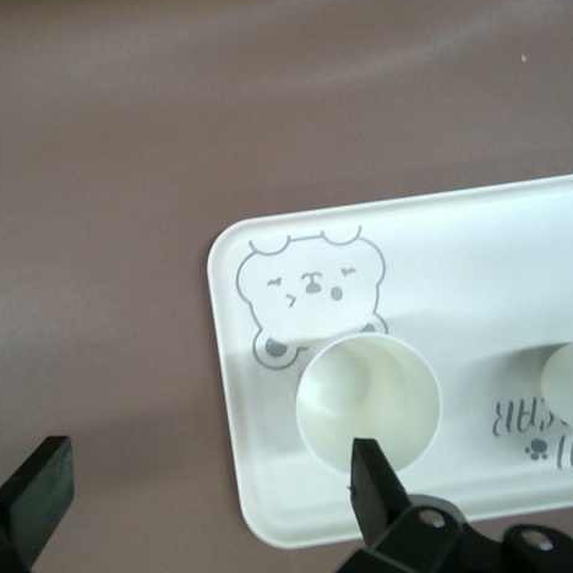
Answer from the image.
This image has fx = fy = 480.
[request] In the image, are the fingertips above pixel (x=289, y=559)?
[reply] yes
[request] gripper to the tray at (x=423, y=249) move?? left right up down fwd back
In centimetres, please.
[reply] right 13.7, up 7.2, forward 17.3
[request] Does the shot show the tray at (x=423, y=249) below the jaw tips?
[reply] no
